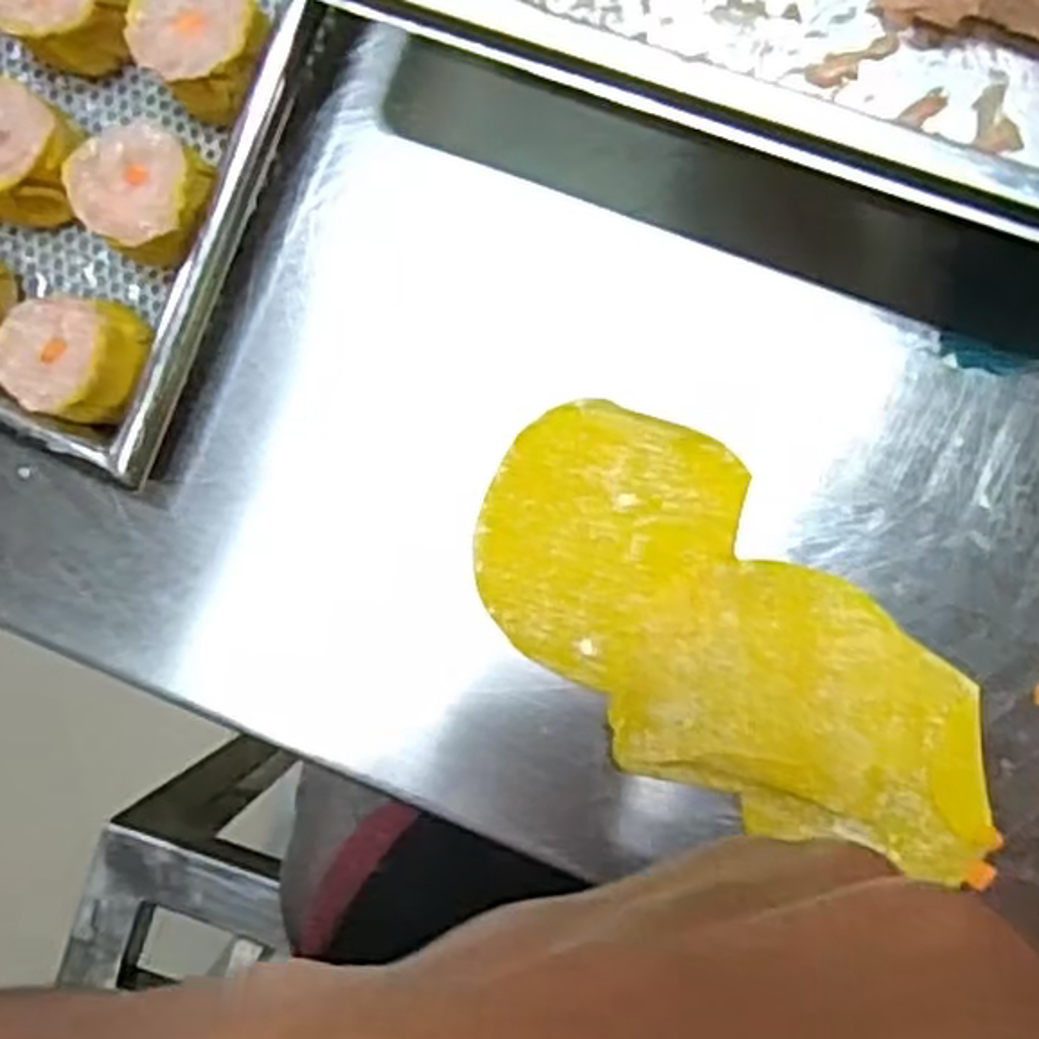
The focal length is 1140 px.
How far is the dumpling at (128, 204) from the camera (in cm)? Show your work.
Opposite edges: (71, 152), (201, 222)
Actual size ≈ 4.2 cm
Apparent size = √((201 - 71)² + (222 - 152)²) = 148 px
Depth = focal length · actual size / apparent size = 1140 · 4.2 / 148 = 32.4 cm
